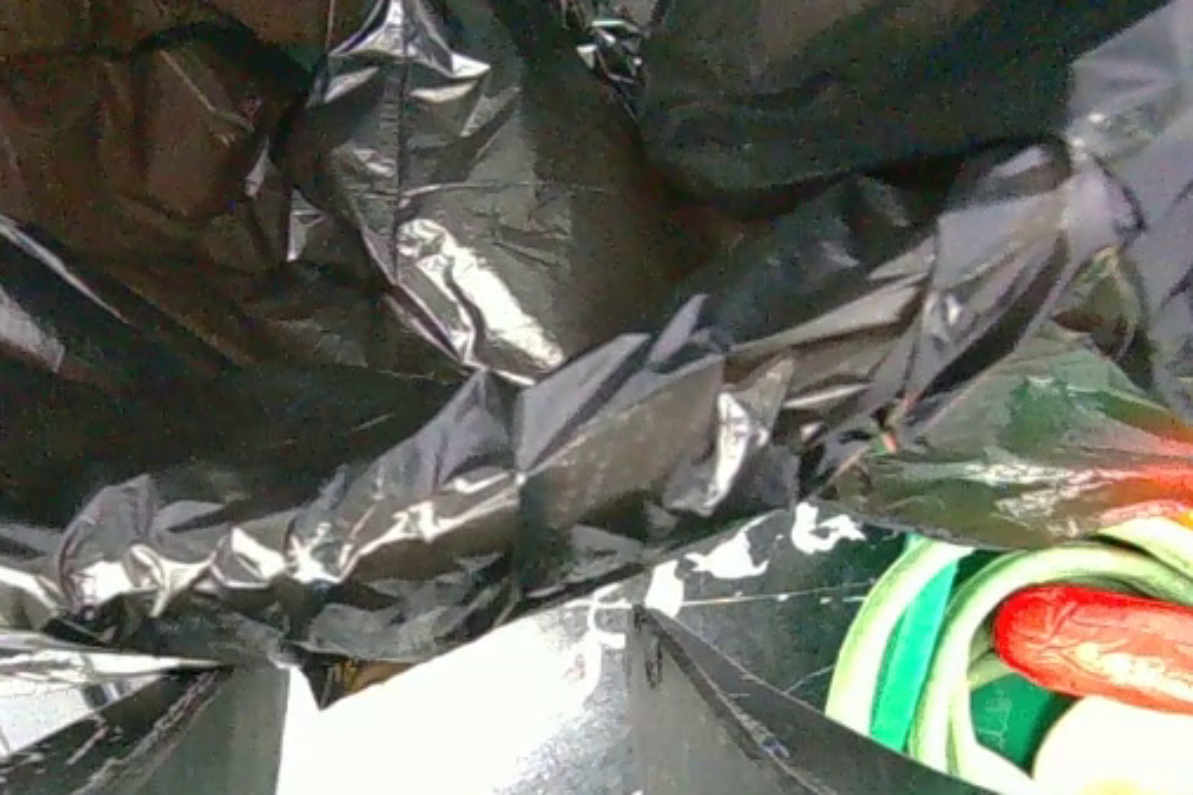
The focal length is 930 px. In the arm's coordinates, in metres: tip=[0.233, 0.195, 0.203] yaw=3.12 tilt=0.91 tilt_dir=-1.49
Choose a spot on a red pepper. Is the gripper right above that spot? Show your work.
Red pepper: at (1083, 642)
Going straight down, the gripper lands at: (537, 583)
Gap right in the image ≈ 0.161 m
Gap up in the image ≈ -0.016 m
Image right, in the arm's axes = (cos(yaw), sin(yaw)) = (cos(3.12), sin(3.12)) = (-1.000, 0.022)
Image up, in the arm's axes = (-sin(yaw), cos(yaw)) = (-0.022, -1.000)
Move = gap right × image right + gap up × image up = 0.161 × (-1.000, 0.022) + (-0.016) × (-0.022, -1.000) = (-0.161, 0.020) m
Target = tip + move = (0.233, 0.195) + (-0.161, 0.020) = (0.072, 0.215) m
Distance to move = √((-0.161)² + 0.020²) = 0.162 m
Lined up (within 0.02 m)? 0.162 ≥ 0.02, so no
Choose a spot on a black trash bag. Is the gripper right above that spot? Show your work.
Black trash bag: at (809, 60)
Going straight down, the gripper lands at: (537, 583)
Gap right in the image ≈ 0.048 m
Gap up in the image ≈ 0.073 m
Image right, in the arm's axes = (cos(yaw), sin(yaw)) = (cos(3.12), sin(3.12)) = (-1.000, 0.022)
Image up, in the arm's axes = (-sin(yaw), cos(yaw)) = (-0.022, -1.000)
Move = gap right × image right + gap up × image up = 0.048 × (-1.000, 0.022) + 0.073 × (-0.022, -1.000) = (-0.050, -0.072) m
Target = tip + move = (0.233, 0.195) + (-0.050, -0.072) = (0.183, 0.123) m
Distance to move = √((-0.050)² + (-0.072)²) = 0.088 m
Lined up (within 0.02 m)? 0.088 ≥ 0.02, so no
